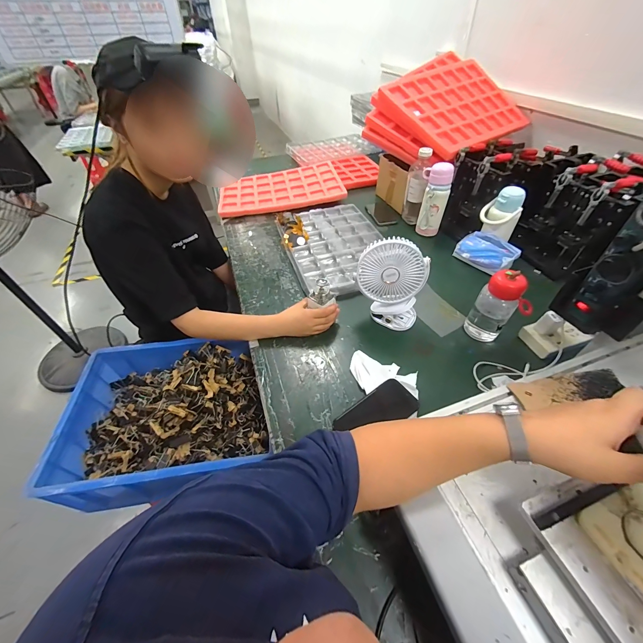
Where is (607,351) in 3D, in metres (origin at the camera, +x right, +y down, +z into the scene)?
(0.474, 0.049, 0.481)

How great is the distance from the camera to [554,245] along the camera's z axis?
86.2cm

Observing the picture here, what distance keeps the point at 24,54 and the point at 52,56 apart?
0.12m

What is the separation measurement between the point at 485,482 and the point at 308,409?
0.32 meters

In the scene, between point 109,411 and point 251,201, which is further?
point 251,201

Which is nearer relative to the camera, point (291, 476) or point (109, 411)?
point (291, 476)

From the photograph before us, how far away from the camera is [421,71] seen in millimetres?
1063

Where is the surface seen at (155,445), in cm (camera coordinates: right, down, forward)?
(-36.7, 27.5, 64.4)

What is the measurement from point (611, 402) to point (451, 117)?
1.05 metres

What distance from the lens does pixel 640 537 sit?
266 millimetres

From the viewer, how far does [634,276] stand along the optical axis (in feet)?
1.42

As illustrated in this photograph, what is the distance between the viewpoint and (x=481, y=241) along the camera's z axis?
0.86 meters

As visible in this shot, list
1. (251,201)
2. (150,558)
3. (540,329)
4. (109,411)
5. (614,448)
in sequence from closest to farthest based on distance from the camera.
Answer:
(150,558) < (614,448) < (540,329) < (109,411) < (251,201)

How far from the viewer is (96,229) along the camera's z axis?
655 millimetres

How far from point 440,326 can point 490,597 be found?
52.8 centimetres

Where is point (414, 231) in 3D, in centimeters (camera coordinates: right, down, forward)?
(33.0, -31.7, 102.8)

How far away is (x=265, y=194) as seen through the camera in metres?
1.20

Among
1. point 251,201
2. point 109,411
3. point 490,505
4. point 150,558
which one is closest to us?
point 150,558

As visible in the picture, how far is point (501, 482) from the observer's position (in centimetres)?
34.5

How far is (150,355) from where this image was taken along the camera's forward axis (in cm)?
82.4

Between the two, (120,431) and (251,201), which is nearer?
(120,431)

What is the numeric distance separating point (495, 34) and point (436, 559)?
6.030 feet

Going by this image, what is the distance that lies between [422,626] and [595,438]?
31.2 centimetres
